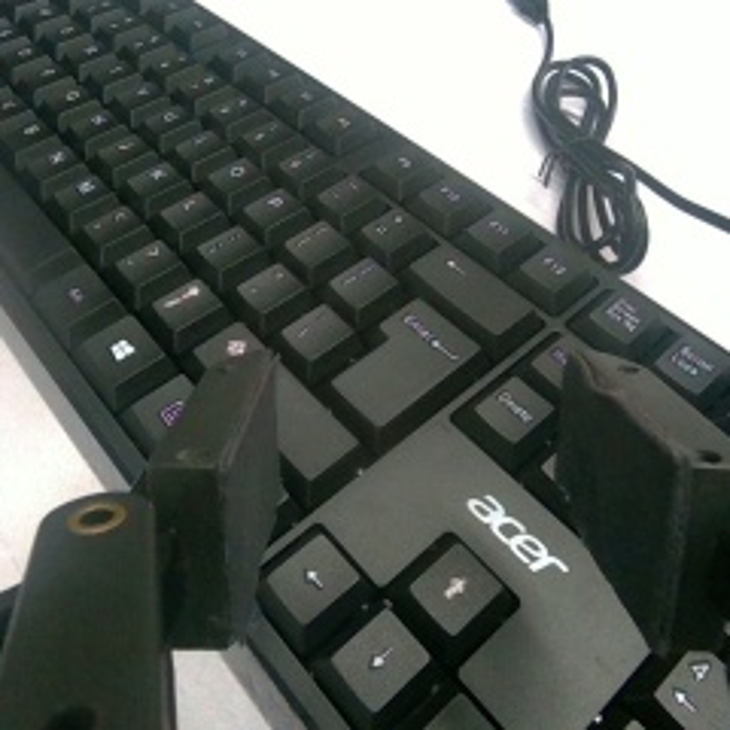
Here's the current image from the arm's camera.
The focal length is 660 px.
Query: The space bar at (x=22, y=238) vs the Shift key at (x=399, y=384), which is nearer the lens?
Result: The Shift key is closer to the camera.
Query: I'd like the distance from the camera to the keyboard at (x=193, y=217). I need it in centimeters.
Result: About 18.4 centimeters from the camera.
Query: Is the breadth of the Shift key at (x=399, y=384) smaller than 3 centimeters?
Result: Yes
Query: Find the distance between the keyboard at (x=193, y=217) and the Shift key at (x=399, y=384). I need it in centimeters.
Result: Approximately 7.9 centimeters.
